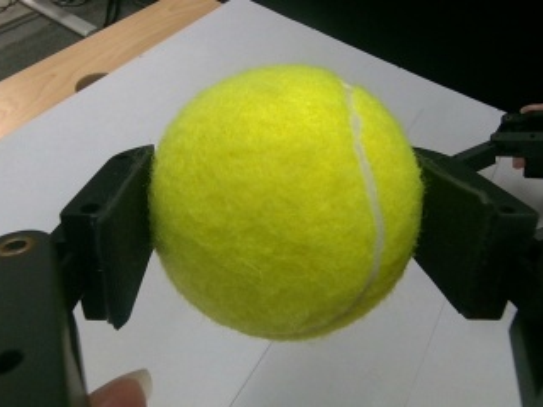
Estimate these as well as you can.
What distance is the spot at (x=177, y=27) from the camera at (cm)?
50.1

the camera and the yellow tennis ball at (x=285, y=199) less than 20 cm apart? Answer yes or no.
yes

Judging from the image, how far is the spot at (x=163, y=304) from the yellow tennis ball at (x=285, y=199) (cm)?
21.0

